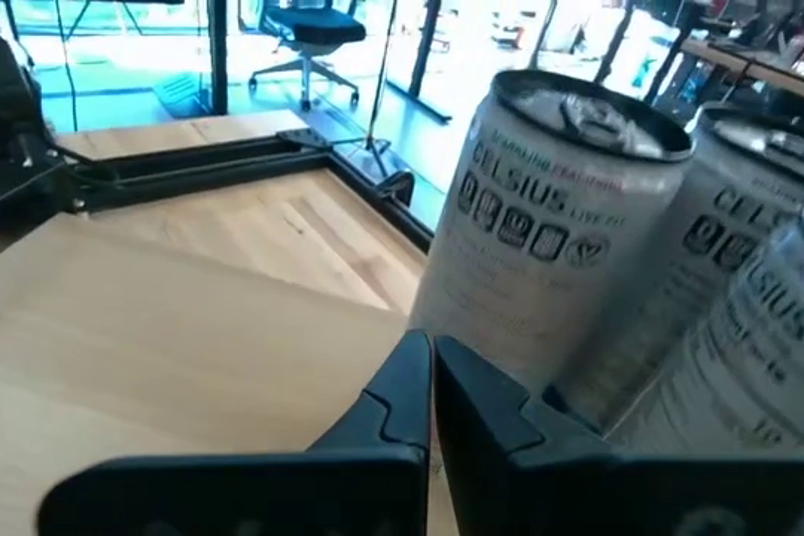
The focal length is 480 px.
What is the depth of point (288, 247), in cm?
53.2
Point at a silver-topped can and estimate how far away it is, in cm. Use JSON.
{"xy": [760, 384], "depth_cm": 9.5}
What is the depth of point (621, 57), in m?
3.829
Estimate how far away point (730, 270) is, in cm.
12.7
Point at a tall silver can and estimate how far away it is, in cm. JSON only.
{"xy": [568, 180], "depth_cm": 12.1}
